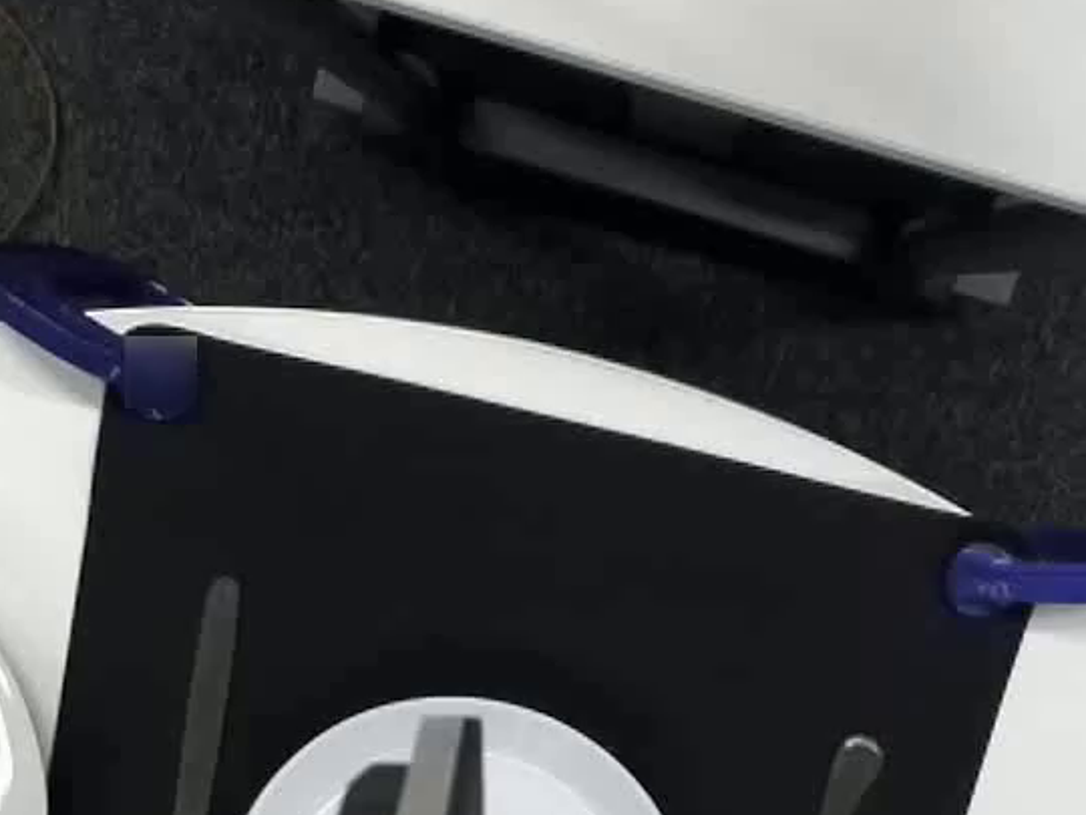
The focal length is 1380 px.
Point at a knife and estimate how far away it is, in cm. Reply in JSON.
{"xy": [214, 655], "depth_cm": 55.9}
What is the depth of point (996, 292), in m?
1.15
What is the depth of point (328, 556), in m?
0.55
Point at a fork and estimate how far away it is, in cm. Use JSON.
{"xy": [839, 795], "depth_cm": 55.9}
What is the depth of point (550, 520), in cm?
54.2
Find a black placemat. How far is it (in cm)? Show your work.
Position in the image: (473, 548)
Edges: (72, 628), (975, 775)
Size in pixels = sqrt((975 - 72)^2 + (775 - 628)^2) = 915 px
Actual size ≈ 37.2 cm
Distance from the camera = focal length * actual size / size in pixels = 1380 * 37.2 / 915 = 56.1 cm
